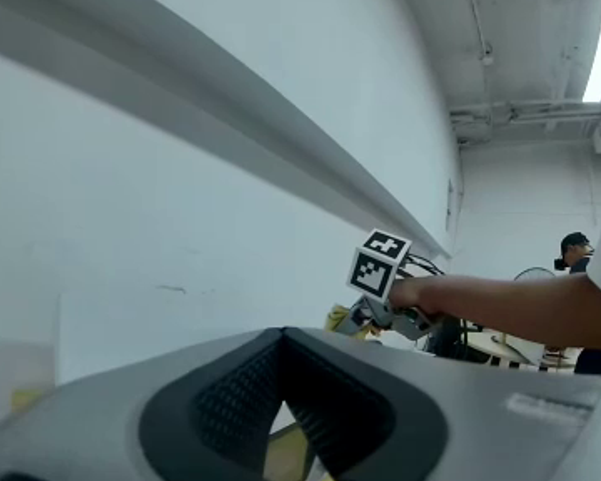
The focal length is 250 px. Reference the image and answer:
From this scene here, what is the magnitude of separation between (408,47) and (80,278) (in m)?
2.015

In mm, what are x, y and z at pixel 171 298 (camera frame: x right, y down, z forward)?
(-304, 143, 550)

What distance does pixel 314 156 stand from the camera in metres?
0.864

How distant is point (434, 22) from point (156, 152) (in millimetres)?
2431

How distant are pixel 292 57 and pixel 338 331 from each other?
0.638m

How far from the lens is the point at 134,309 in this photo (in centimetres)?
48.2

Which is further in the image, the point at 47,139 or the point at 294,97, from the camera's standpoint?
the point at 294,97

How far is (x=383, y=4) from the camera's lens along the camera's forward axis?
1019mm

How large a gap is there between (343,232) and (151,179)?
0.835 meters

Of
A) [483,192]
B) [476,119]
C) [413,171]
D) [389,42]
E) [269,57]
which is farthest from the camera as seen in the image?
[483,192]

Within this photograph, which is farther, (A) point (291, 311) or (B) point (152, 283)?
(A) point (291, 311)

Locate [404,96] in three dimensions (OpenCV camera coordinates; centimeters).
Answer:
(60.9, -79.8, 124.9)

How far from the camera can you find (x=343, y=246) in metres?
1.140

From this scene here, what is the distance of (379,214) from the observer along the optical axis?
4.713 ft

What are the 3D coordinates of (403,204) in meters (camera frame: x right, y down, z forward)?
(0.532, -0.177, 1.261)

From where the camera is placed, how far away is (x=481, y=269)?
298.0 cm

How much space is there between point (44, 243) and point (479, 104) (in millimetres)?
3650

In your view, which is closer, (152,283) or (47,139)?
(47,139)

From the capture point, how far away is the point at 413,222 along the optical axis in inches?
62.71

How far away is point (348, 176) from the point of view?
1004mm

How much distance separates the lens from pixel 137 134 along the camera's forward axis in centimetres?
43.8

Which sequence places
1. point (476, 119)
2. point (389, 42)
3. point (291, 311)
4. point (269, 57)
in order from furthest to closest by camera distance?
point (476, 119)
point (389, 42)
point (291, 311)
point (269, 57)

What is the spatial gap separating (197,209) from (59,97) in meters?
0.391
